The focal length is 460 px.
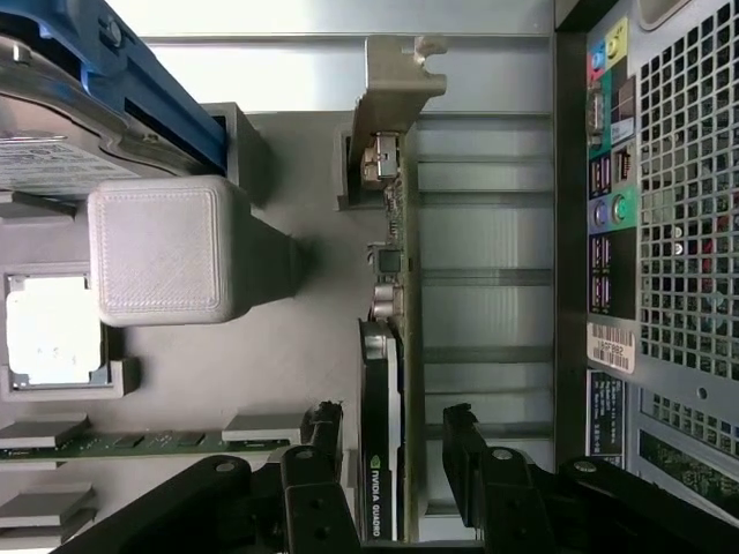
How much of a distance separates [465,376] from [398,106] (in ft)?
0.51

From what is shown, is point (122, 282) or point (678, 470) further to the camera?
point (678, 470)

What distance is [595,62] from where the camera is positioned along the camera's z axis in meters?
0.20

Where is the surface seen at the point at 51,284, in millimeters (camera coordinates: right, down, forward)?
(-148, 1, 210)

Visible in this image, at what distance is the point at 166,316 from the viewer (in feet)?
0.28

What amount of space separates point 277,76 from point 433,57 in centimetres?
7.9

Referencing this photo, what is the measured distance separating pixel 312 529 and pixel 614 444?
193 millimetres

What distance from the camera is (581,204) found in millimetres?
214

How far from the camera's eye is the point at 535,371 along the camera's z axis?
0.762ft

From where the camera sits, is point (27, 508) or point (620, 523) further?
point (27, 508)

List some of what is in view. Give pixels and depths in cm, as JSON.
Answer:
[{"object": "gpu", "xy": [381, 381], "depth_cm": 15.4}]

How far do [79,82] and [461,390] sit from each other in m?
0.20

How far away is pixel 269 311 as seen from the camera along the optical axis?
227 mm

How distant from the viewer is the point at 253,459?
203 millimetres

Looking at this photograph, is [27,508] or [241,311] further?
[27,508]

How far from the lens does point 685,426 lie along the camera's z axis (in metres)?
0.18

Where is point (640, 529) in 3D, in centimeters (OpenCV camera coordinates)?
(5.0, 4.6, 8.3)

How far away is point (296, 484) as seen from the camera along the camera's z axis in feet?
0.30
